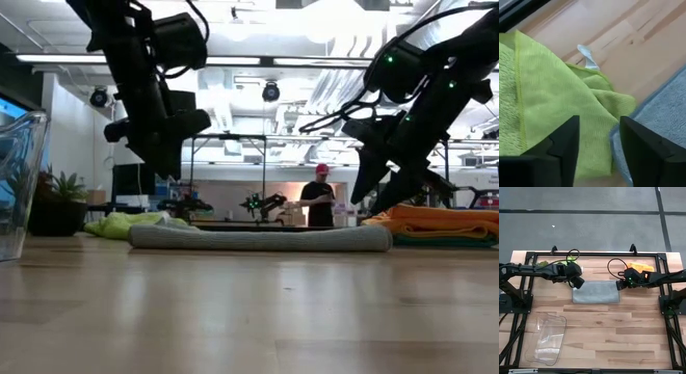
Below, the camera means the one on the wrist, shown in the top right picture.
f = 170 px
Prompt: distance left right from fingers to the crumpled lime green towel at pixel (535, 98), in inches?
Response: 2.7 in left

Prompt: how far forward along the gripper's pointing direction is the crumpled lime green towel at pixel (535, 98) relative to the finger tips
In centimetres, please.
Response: 7.5 cm

